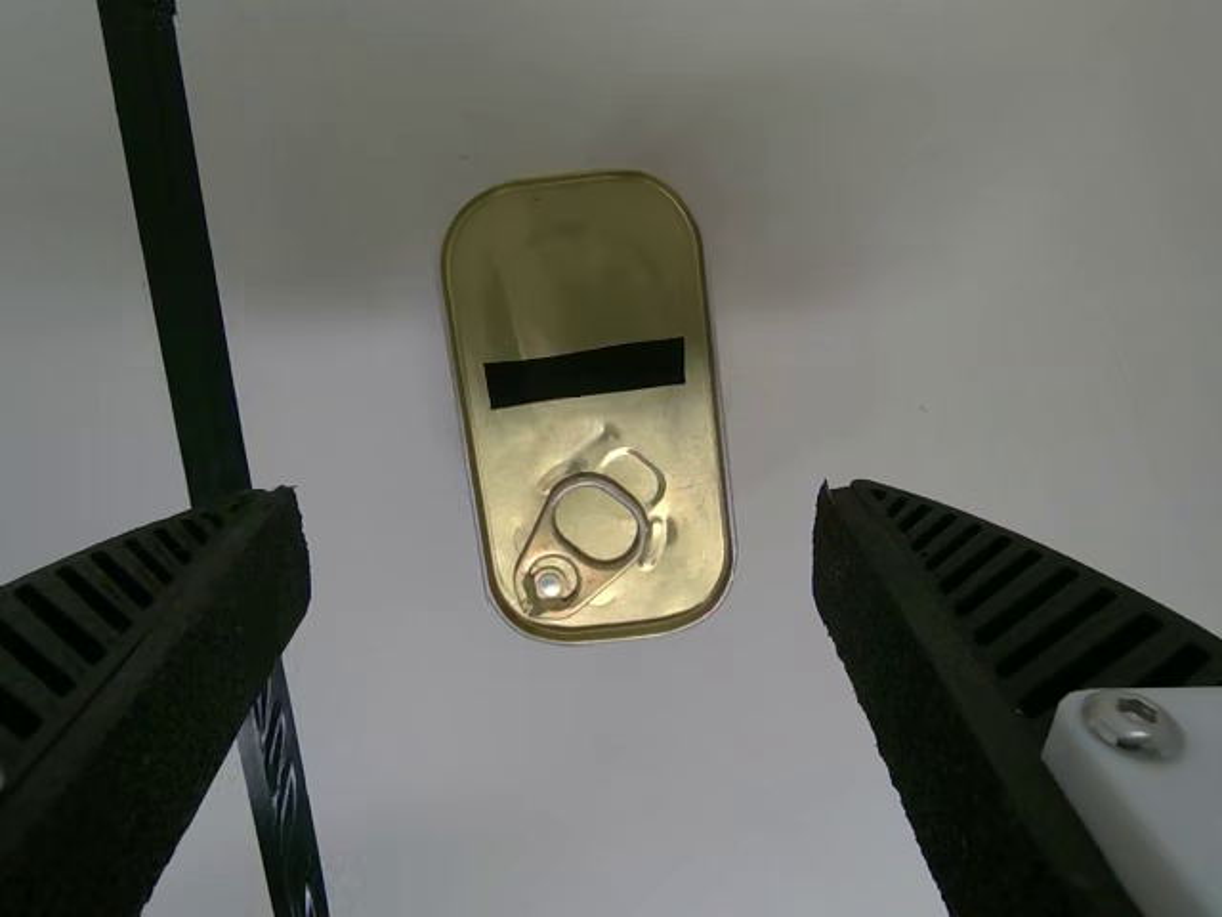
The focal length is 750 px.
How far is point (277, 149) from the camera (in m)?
0.198
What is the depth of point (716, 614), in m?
0.220
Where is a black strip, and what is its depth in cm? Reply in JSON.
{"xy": [646, 363], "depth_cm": 16.1}
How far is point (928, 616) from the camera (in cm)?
8.2
